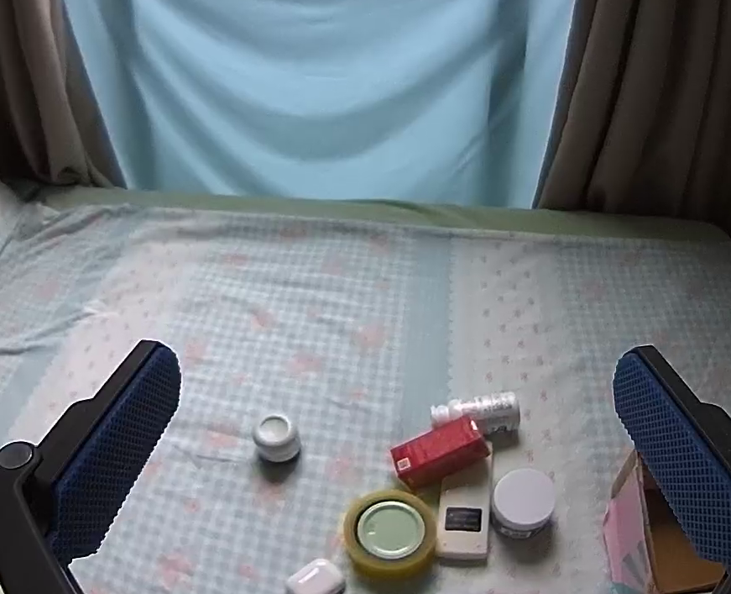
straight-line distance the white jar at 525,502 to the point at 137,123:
48.2 inches
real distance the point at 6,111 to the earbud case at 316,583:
46.7 inches
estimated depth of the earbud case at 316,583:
18.8 inches
